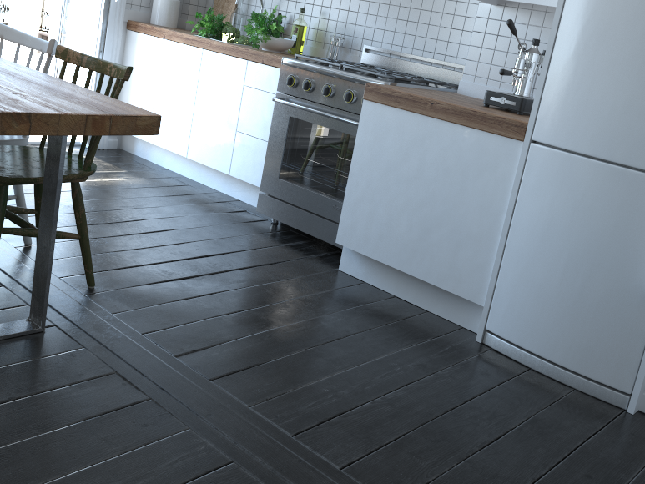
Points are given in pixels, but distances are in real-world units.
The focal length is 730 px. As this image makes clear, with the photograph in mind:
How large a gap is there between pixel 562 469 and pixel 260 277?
58.6 inches

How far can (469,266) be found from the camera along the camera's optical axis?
291cm

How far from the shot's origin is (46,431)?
6.12 ft

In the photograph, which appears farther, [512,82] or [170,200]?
[170,200]

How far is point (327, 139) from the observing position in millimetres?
3567

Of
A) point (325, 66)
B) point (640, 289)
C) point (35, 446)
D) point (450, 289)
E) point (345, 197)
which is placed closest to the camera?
point (35, 446)

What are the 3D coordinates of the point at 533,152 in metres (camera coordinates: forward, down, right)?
(2.67, -0.33, 0.78)

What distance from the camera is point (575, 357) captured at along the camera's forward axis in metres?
2.64

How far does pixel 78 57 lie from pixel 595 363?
2174mm

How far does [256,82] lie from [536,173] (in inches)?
75.4

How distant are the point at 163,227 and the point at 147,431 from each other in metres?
1.76

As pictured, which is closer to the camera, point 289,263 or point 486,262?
point 486,262

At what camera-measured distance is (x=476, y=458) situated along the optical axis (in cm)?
210

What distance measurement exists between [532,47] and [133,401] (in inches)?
84.5

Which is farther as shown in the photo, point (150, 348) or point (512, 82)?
point (512, 82)

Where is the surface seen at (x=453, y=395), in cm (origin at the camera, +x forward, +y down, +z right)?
(244, 50, 43)

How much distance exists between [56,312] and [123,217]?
46.5 inches

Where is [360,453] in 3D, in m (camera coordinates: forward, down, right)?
(2.02, 0.56, 0.10)

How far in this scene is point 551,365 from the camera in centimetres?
270

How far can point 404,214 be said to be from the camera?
3088 millimetres

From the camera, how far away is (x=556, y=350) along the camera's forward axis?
2.68 m

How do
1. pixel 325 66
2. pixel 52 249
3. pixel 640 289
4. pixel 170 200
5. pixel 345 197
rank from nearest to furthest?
pixel 52 249 → pixel 640 289 → pixel 345 197 → pixel 325 66 → pixel 170 200

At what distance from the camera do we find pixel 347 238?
3305 mm
